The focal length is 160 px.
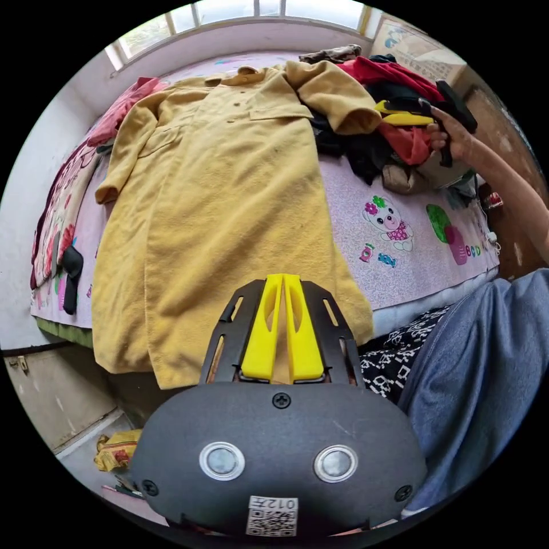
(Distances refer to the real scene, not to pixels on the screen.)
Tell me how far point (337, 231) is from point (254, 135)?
0.259 m

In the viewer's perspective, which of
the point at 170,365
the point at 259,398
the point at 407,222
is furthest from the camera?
the point at 407,222

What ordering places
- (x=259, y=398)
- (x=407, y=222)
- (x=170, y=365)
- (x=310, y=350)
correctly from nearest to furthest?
1. (x=259, y=398)
2. (x=310, y=350)
3. (x=170, y=365)
4. (x=407, y=222)

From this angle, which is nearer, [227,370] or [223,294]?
[227,370]

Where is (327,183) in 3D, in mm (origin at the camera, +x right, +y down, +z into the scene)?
(101, -188, 278)

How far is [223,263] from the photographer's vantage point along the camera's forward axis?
21.8 centimetres

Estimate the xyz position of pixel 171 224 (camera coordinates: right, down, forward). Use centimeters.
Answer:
(-17.2, -8.7, 21.9)

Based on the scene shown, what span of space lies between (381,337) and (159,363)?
399 millimetres

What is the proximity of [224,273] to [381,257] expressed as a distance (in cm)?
27.9

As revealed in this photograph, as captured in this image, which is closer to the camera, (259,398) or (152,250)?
(259,398)

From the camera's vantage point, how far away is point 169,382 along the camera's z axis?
0.659ft

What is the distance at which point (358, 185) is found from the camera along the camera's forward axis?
28.4 cm

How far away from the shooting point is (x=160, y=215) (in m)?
0.219

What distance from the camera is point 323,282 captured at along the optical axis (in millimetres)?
222

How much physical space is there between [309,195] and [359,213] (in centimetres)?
11.8

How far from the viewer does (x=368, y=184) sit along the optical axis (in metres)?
0.287

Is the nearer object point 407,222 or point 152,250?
point 152,250

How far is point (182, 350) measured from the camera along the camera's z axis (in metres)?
0.209

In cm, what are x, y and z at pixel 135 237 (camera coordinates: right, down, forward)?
(-27.1, -7.9, 22.9)

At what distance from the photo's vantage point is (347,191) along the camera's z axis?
28.0 cm

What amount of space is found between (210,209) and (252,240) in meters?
0.094

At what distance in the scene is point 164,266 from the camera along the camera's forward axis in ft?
0.706

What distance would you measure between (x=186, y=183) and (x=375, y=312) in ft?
1.334
